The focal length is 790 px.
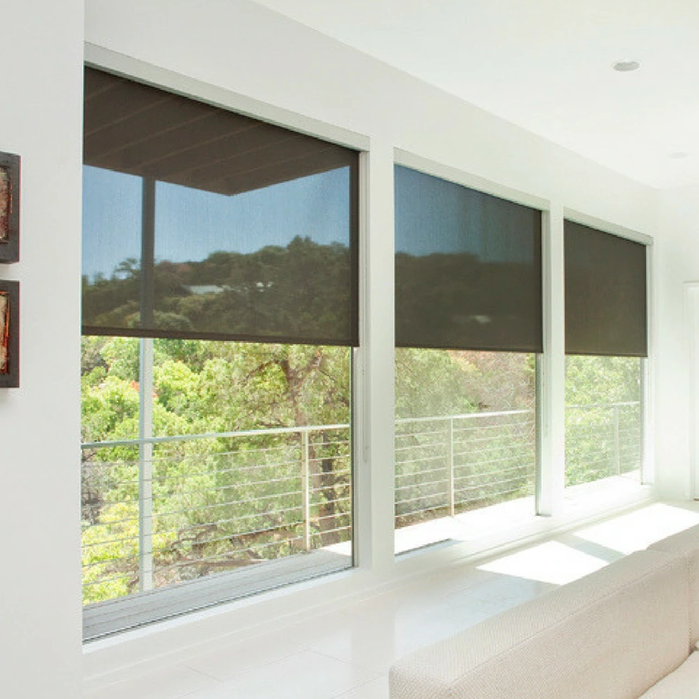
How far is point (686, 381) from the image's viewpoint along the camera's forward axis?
724cm

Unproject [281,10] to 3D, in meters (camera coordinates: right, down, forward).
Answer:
(-0.32, -1.60, 3.70)

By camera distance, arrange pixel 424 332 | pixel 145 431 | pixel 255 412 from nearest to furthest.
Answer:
pixel 424 332, pixel 145 431, pixel 255 412

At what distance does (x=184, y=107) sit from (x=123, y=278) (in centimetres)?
83

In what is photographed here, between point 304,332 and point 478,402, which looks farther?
point 478,402

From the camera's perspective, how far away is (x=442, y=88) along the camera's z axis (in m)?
4.70

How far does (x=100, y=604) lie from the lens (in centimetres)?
402

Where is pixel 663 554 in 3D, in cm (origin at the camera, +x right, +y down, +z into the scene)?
(84, 55, 210)

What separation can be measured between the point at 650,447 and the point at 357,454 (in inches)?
164

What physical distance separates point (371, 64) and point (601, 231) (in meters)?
3.16

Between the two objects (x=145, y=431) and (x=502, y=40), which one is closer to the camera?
(x=502, y=40)

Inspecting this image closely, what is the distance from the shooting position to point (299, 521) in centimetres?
619

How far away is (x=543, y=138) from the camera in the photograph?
18.8ft

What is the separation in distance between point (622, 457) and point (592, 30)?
466 cm

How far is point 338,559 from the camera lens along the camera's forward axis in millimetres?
4979

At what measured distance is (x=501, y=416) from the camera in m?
6.45

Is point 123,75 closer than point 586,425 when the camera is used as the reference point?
Yes

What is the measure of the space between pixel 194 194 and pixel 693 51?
9.03 ft

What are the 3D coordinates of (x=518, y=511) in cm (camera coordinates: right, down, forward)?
(134, 129, 627)

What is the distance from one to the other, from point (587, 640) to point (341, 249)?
111 inches

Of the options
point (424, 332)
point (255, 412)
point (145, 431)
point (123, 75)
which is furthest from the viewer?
point (255, 412)

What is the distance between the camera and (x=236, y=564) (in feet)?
23.3

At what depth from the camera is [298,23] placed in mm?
3834
